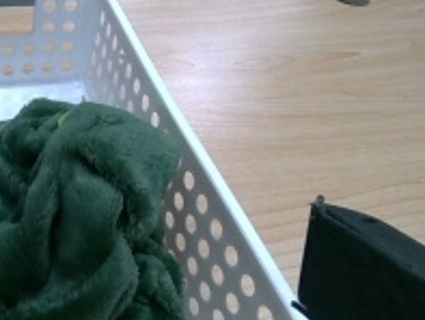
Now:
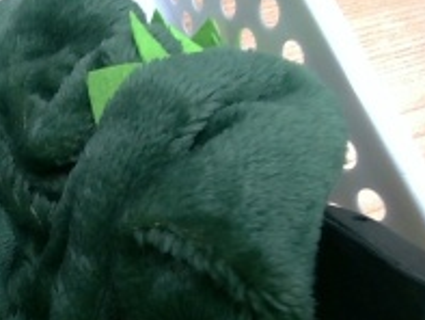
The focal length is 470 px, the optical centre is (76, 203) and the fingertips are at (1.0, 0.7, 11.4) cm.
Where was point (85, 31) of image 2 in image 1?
[58, 110]
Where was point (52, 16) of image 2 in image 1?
[44, 109]
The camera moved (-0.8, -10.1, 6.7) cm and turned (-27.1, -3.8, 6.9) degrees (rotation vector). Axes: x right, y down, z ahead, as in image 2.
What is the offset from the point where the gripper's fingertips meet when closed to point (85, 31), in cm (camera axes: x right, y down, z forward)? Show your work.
Same point in image 1: (58, 110)
Lens distortion: small
Without the rotation = (58, 110) rotated by (27.1, 3.8, -6.9) degrees = (60, -165)
Shift in y = -165 − 31 = -196 px
Pixels from centre = -165 − 203 = -368 px
Depth = (focal length × move down − pixels from centre × move ahead) ÷ shift = (470 × (-10.1) − (-368) × 6.7) ÷ (-196) = (-4747 − (-2465.6)) ÷ (-196) = -2281.4 ÷ (-196) = 11.6 cm
Right of the camera = (x − centre x) × depth ÷ focal length = (85 − 76) × 11.6 ÷ 470 = 0.2 cm
Down from the camera = (y − centre y) × depth ÷ focal length = (31 − 203) × 11.6 ÷ 470 = -4.2 cm
Offset = (right, down, depth) − fingertips = (0.2, -4.2, 11.6) − (1.0, 0.7, 11.4) = (-0.8, -4.9, 0.2) cm
Is that point where the fingertips would close? no
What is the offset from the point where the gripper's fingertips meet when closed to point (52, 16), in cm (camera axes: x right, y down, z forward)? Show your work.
Same point in image 1: (44, 109)
Lens distortion: small
Without the rotation = (44, 109) rotated by (27.1, 3.8, -6.9) degrees = (42, -164)
Shift in y = -164 − 16 = -180 px
Pixels from centre = -164 − 203 = -367 px
Depth = (focal length × move down − pixels from centre × move ahead) ÷ shift = (470 × (-10.1) − (-367) × 6.7) ÷ (-180) = (-4747 − (-2458.9)) ÷ (-180) = -2288.1 ÷ (-180) = 12.7 cm
Right of the camera = (x − centre x) × depth ÷ focal length = (52 − 76) × 12.7 ÷ 470 = -0.6 cm
Down from the camera = (y − centre y) × depth ÷ focal length = (16 − 203) × 12.7 ÷ 470 = -5.1 cm
Offset = (right, down, depth) − fingertips = (-0.6, -5.1, 12.7) − (1.0, 0.7, 11.4) = (-1.6, -5.8, 1.3) cm
Is that point where the fingertips would close? no
